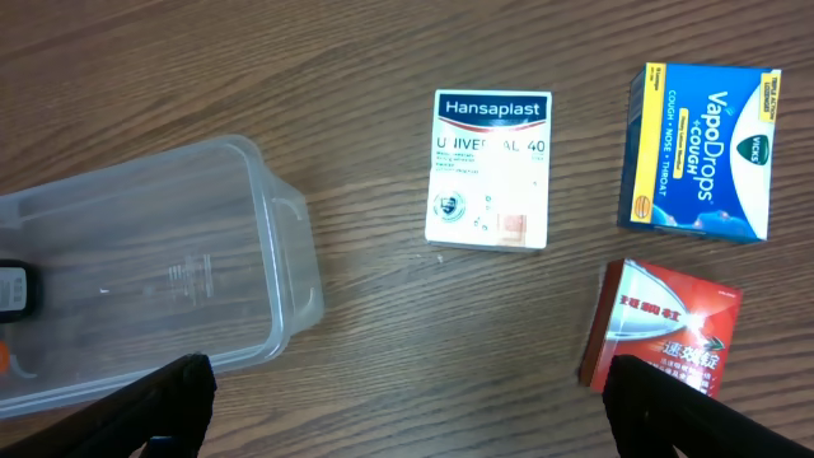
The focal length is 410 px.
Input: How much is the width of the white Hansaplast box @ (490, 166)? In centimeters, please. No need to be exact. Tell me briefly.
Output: For the white Hansaplast box @ (490, 166), the width is 8 cm.
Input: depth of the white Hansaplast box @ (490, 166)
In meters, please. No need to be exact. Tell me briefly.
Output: From the viewpoint of this photo, the white Hansaplast box @ (490, 166) is 0.28 m away.
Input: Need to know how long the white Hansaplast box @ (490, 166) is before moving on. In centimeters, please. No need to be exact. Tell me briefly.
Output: Taking its longest dimension, the white Hansaplast box @ (490, 166) measures about 11 cm.
